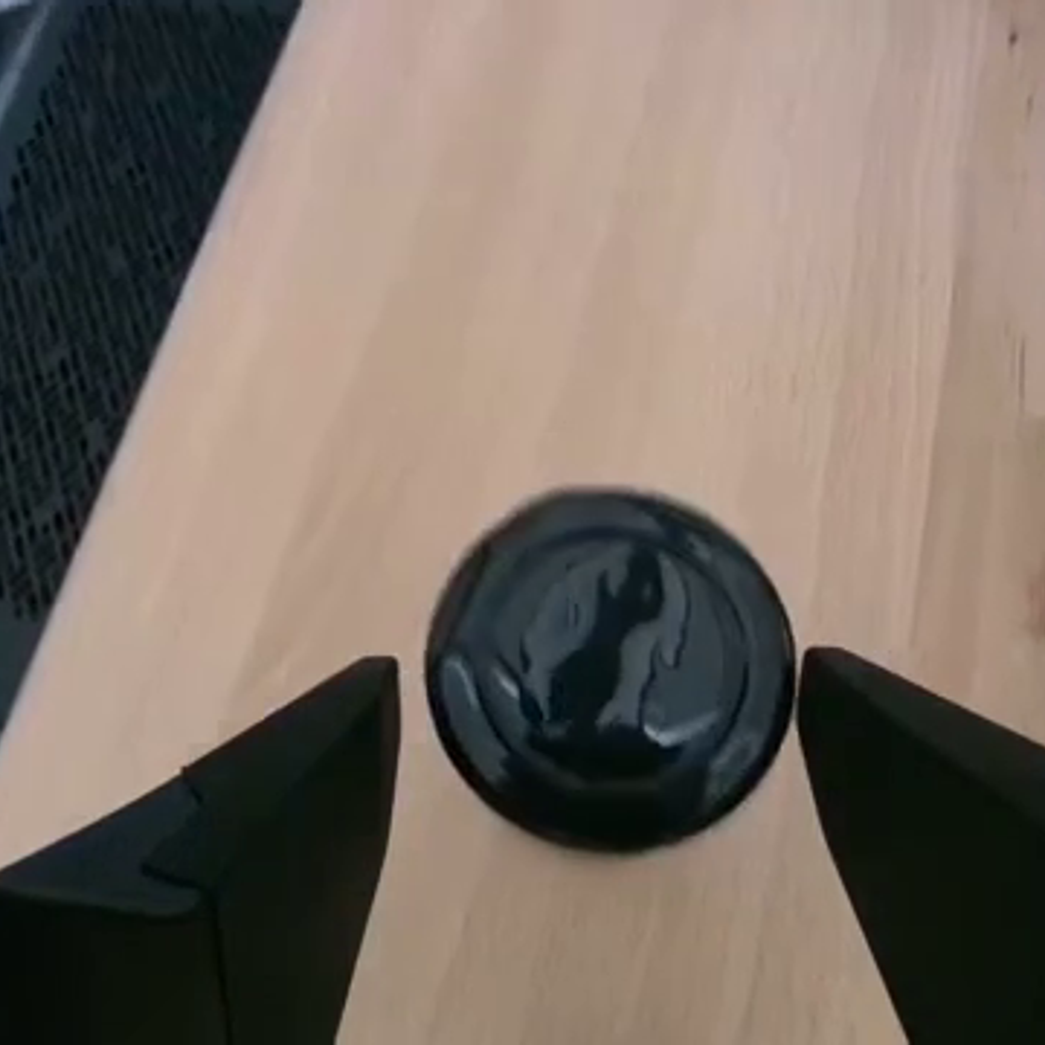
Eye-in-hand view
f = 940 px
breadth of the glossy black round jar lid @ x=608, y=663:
3.6 cm
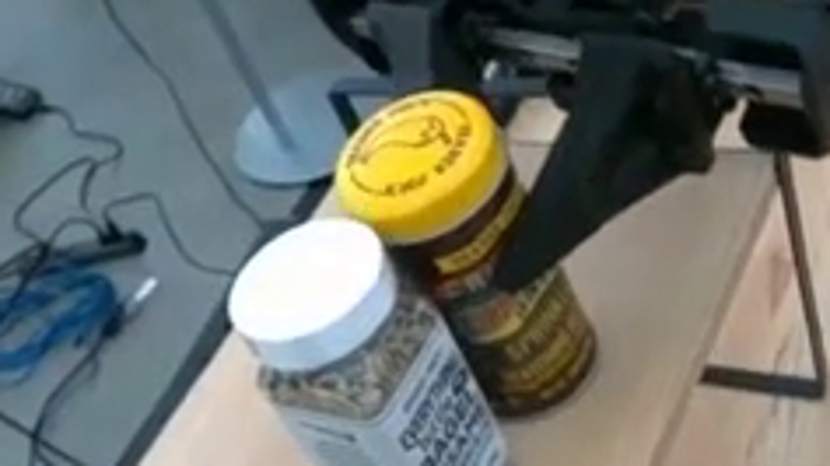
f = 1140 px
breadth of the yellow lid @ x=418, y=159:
4.7 cm
